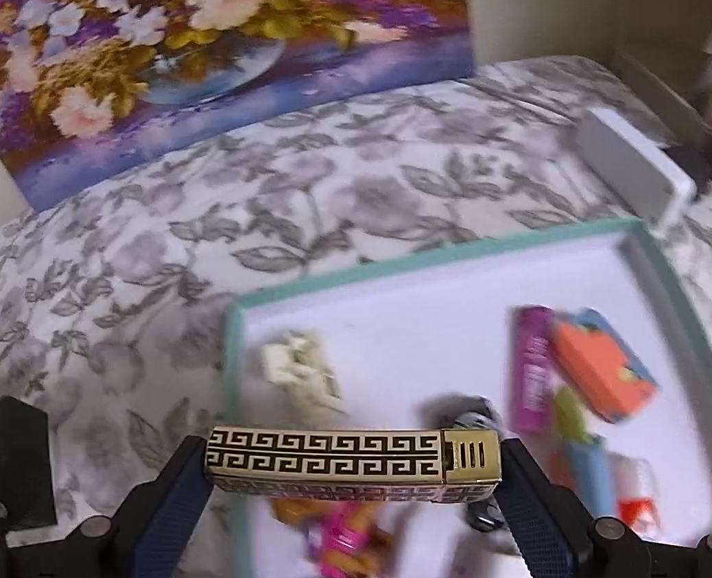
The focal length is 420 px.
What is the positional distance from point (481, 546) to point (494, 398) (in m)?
0.082

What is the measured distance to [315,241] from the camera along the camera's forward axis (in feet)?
1.018

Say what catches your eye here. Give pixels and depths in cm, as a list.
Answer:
- teal-rimmed tray (677, 316): 21.4 cm
- gold key-pattern lighter (352, 464): 9.6 cm

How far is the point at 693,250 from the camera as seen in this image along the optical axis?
254 millimetres

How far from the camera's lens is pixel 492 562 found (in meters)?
0.144

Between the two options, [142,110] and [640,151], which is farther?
[142,110]

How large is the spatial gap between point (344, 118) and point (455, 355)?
0.270 metres

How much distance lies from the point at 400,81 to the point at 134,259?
0.318 m

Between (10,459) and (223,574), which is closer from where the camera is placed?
(10,459)

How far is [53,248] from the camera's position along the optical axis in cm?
38.6

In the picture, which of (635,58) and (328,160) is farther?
(635,58)

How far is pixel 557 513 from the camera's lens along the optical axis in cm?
6.9

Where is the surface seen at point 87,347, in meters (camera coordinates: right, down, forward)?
(-0.222, 0.044, 0.296)

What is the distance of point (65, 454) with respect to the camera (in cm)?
24.5

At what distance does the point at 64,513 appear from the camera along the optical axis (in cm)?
21.8

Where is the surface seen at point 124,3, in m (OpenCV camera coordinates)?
(-0.222, -0.287, 0.297)

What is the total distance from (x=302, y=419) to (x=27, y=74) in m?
0.466

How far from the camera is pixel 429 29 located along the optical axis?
0.369m
